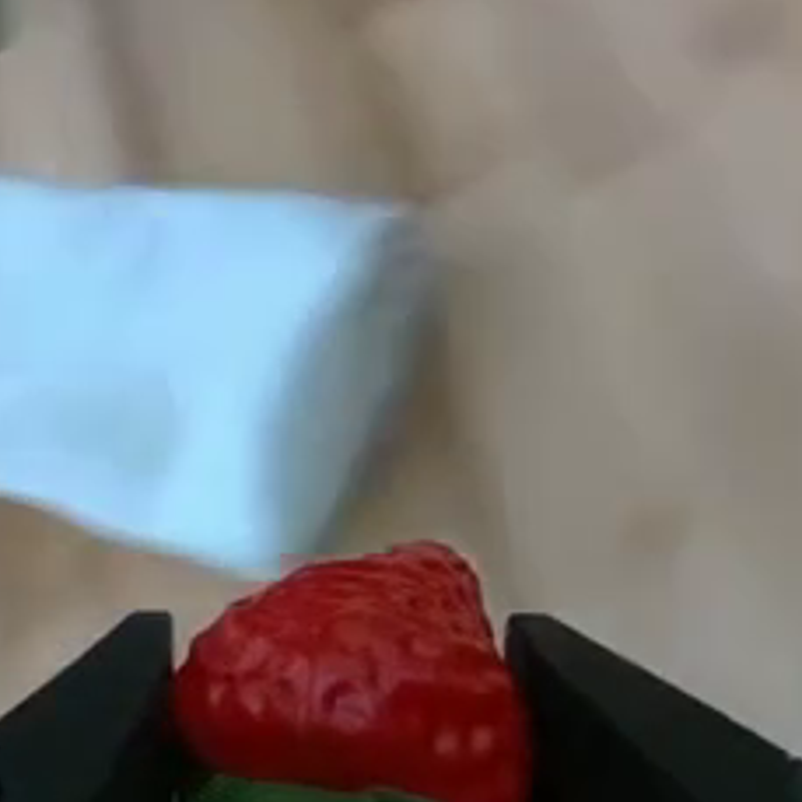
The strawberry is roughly 2.7 centimetres across.
